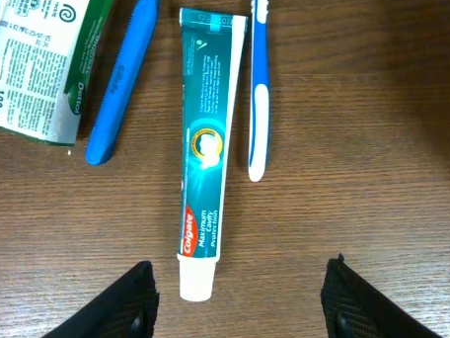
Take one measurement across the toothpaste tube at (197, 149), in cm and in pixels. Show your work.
Real span ≈ 14.4 cm
Edges: (181, 295), (214, 13)
Span in pixels = √((214 - 181)² + (295 - 13)²) = 284 px
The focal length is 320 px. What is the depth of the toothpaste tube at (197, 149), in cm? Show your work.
Depth = focal length · real span / span in pixels = 320 · 14.4 / 284 = 16.2 cm
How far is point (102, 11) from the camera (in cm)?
15.2
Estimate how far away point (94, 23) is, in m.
0.150
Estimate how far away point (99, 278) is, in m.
0.176
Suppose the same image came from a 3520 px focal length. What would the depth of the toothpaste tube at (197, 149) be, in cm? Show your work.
Depth = focal length · real span / span in pixels = 3520 · 14.4 / 284 = 178.5 cm
